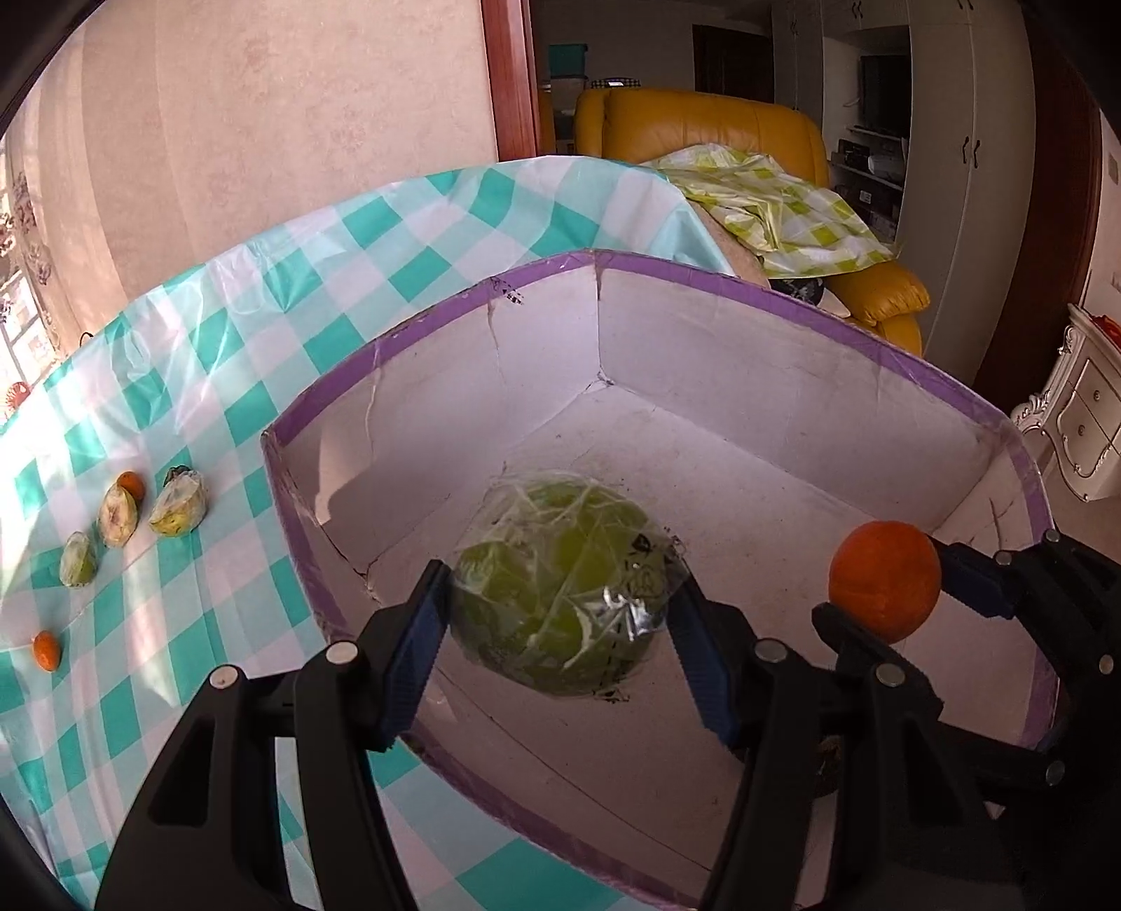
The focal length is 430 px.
What's the depth of the plastic-wrapped green fruit seen at (562, 593) in this frame (mm)? A rough figure will do. Use a full sentence. -> Relative to the camera, the plastic-wrapped green fruit seen at (562, 593) sits at a depth of 88 mm.
Give your best guess for how wide the plastic-wrapped green fruit seen at (562, 593) is. [mm] A rough figure will do. Use a full sentence. -> The true width of the plastic-wrapped green fruit seen at (562, 593) is 46 mm.
How far does the orange seen at (885, 570) lie from the point of view of this shot (mm)? A rough figure will do. Use a full sentence. -> Looking through the camera, the orange seen at (885, 570) is about 105 mm away.
Could you work out the distance between the orange seen at (885, 570) and the plastic-wrapped green fruit seen at (562, 593) (mm)? A rough figure will do. Use a full sentence. -> The real-world distance between the orange seen at (885, 570) and the plastic-wrapped green fruit seen at (562, 593) is approximately 104 mm.
